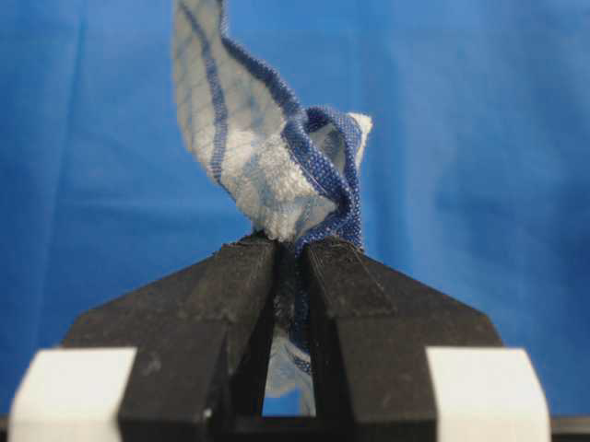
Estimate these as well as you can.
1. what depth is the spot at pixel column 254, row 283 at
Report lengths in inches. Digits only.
4
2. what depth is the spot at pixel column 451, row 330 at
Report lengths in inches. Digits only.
3
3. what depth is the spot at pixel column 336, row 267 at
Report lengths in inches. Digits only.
5
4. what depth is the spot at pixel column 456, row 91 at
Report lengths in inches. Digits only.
23
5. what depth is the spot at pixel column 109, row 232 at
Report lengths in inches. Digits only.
21
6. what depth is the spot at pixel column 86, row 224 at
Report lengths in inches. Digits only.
21
